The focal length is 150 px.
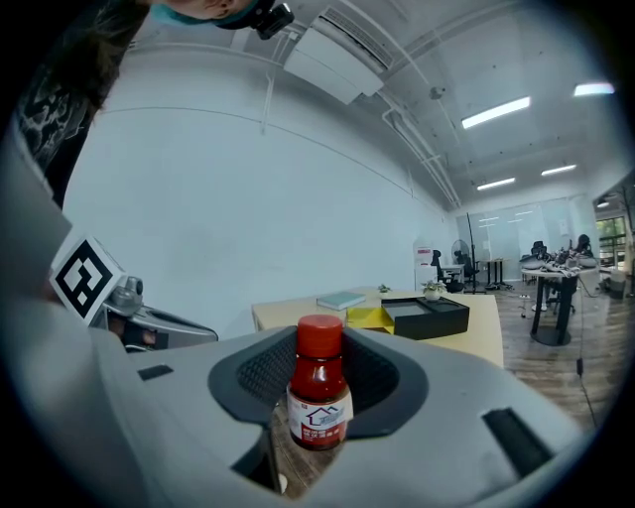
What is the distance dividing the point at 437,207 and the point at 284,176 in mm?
4793

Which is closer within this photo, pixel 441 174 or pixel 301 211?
pixel 301 211

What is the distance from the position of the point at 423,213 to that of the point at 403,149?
1.547 m

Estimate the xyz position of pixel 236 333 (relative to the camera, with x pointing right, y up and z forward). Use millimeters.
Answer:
(-509, -525, 791)

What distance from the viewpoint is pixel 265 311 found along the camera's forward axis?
28.61 inches

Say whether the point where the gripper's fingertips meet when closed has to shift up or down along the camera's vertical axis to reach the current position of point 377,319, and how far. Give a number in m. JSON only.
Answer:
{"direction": "down", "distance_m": 0.237}

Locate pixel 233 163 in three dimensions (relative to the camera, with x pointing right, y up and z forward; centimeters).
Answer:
(-59.3, 60.7, 87.9)

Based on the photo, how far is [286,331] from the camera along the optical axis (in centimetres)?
9.6

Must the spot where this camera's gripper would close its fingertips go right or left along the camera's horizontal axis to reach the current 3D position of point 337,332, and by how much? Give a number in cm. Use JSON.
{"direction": "right", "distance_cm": 2.1}

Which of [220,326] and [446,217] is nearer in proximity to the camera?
[220,326]

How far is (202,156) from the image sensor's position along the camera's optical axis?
2.496 feet

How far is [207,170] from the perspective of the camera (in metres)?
0.781

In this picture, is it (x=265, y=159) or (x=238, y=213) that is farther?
(x=265, y=159)

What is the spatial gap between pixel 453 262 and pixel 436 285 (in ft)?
17.886

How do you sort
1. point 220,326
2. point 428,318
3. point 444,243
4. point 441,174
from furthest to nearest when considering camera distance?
1. point 444,243
2. point 441,174
3. point 220,326
4. point 428,318

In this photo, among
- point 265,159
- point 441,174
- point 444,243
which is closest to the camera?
point 265,159

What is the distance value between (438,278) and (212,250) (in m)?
3.570

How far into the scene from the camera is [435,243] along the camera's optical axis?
3.144 m

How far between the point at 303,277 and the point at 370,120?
9.591ft

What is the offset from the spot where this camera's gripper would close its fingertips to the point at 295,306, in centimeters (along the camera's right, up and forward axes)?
(-12.7, -27.4, 72.2)

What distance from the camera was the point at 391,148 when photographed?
2.388 metres

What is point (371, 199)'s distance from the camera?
170.3cm

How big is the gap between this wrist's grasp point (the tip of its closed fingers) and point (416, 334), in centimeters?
44.1

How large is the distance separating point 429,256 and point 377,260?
121.0cm

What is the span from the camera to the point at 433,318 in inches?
14.00

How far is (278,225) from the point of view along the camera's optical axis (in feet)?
3.367

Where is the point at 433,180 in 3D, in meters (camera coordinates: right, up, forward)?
(3.344, 2.033, 3.495)
